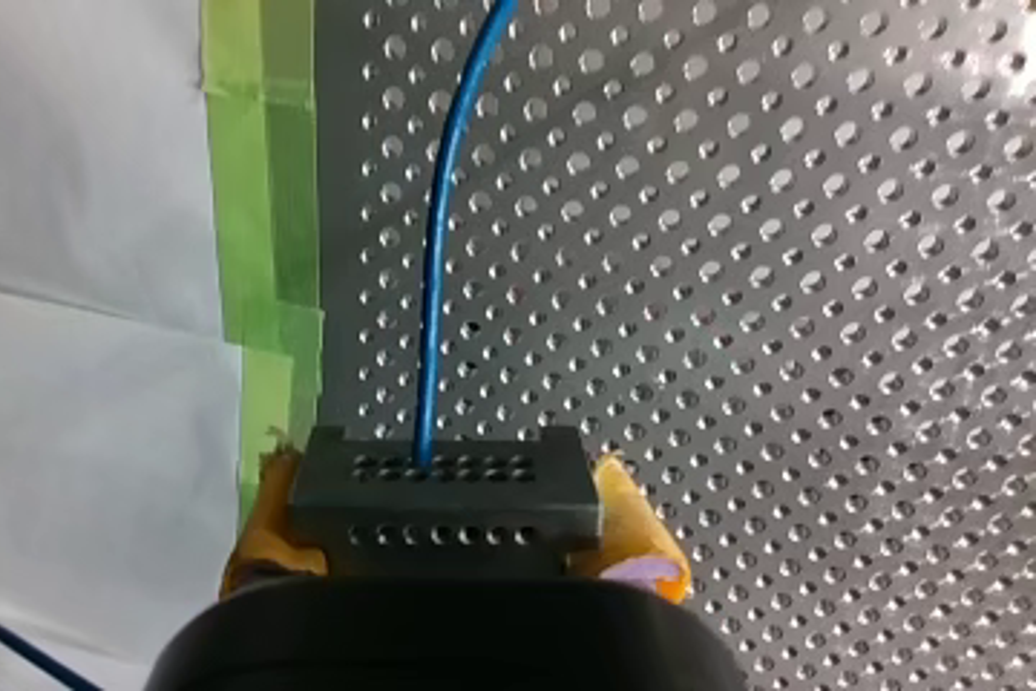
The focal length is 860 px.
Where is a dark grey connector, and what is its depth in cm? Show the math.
Pixel: (444, 479)
Endpoints: (292, 502), (597, 502)
Span in pixels = 597 − 292 = 305 px
Actual span ≈ 4.1 cm
Depth = focal length × actual span ÷ span in pixels = 860 × 4.1 ÷ 305 = 11.6 cm
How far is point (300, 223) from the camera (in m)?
0.40
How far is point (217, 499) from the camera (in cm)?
47.5
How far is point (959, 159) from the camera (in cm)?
32.9
